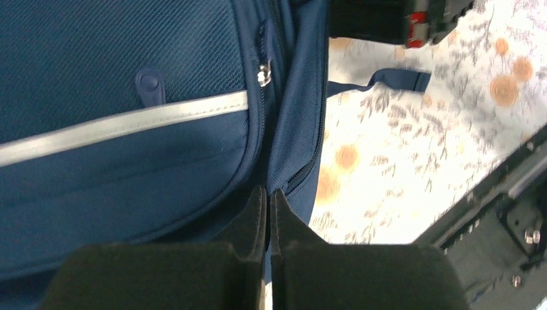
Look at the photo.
- depth to point (266,226) (inches): 3.9
- distance from camera to point (115,216) (inches): 5.7
- distance between point (95,196) and point (442,51) (inches): 14.7
- nearest pick (point (236,48), point (442,51)): point (236,48)
- point (228,49) depth (from camera) (inches): 5.8
- point (117,22) distance to camera (inches): 5.4
- direct distance point (236,48)–point (266,226) (inches): 3.9
- viewer distance to point (95,196) (inches): 5.6
